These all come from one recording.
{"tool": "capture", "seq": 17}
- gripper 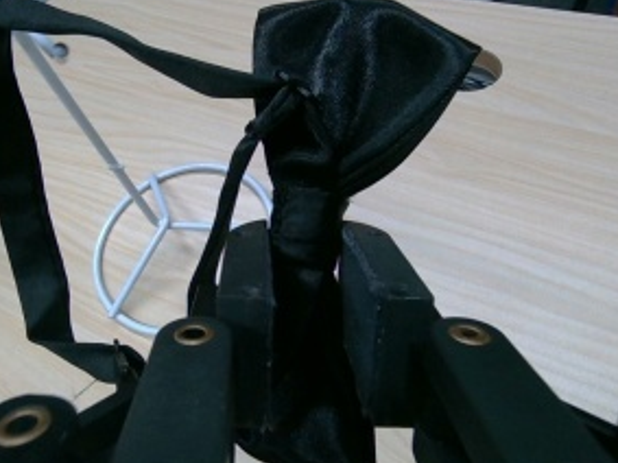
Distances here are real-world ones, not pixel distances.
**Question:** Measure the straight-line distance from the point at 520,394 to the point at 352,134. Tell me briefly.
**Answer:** Close to 54 millimeters.

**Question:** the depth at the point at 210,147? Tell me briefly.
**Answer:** Looks like 375 millimeters.

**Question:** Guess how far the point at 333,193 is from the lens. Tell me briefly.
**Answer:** Maybe 96 millimeters.

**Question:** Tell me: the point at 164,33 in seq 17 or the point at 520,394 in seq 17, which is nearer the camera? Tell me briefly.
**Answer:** Looks like the point at 520,394 in seq 17.

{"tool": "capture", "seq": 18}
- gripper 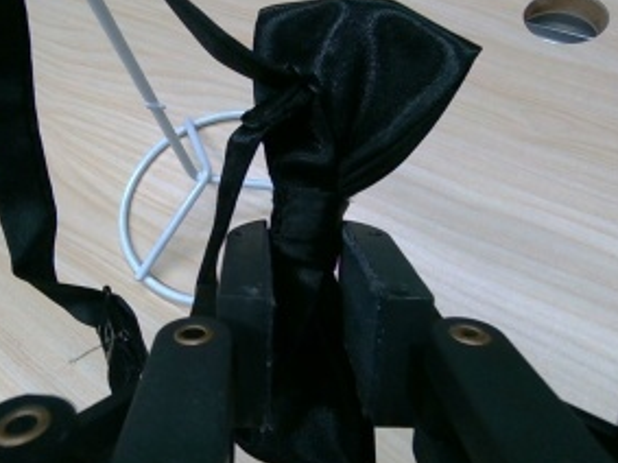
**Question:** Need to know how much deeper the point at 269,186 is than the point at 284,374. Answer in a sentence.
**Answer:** It's 195 millimeters deeper.

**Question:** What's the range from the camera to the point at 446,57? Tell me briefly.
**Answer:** 91 millimeters, roughly.

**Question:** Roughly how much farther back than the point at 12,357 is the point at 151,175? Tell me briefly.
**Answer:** 47 millimeters, approximately.

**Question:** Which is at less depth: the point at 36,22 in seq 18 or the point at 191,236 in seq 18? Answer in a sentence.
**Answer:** The point at 191,236 in seq 18 sits closer.

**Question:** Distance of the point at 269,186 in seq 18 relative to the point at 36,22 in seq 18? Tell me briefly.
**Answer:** Somewhere around 295 millimeters.

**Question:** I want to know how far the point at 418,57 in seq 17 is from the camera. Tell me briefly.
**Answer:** Somewhere near 93 millimeters.

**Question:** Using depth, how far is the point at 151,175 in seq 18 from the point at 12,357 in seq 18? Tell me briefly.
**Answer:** approx 139 millimeters

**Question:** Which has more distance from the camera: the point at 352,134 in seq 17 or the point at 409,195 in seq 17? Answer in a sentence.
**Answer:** That would be the point at 409,195 in seq 17.

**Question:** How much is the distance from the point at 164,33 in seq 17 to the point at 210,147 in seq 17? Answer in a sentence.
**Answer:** The distance is about 172 millimeters.

